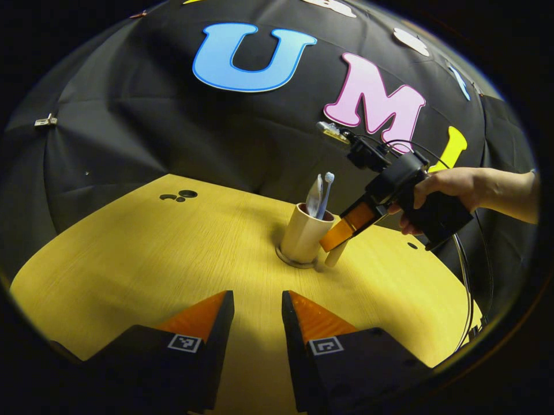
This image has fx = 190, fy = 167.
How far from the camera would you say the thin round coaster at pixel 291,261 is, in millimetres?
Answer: 330 millimetres from the camera.
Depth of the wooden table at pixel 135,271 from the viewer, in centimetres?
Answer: Close to 18.5 centimetres.
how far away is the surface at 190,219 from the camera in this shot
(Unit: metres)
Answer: Roughly 0.357 metres.
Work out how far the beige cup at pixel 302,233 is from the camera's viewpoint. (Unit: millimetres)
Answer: Estimated at 311 millimetres.
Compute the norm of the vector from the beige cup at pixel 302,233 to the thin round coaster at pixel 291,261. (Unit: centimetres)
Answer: approx 6.9 centimetres
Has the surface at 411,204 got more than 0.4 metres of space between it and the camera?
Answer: No
